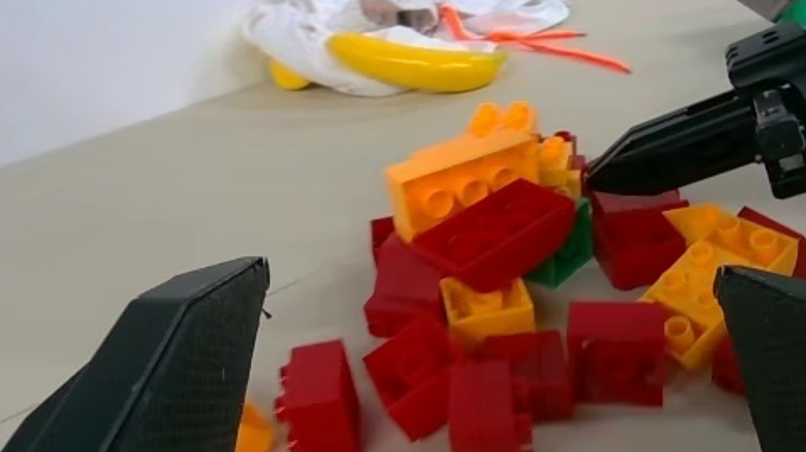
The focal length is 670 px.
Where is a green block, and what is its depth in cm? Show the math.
Position in the image: (575, 250)
Endpoints: (545, 284), (591, 219)
Size in pixels = √((591 − 545)² + (284 − 219)²) = 80 px
Physical size ≈ 3.5 cm
Distance from the camera = focal length × physical size ÷ size in pixels = 670 × 3.5 ÷ 80 = 29.3 cm
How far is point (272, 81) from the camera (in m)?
0.679
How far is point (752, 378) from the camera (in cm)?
9.2
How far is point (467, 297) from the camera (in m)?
0.258
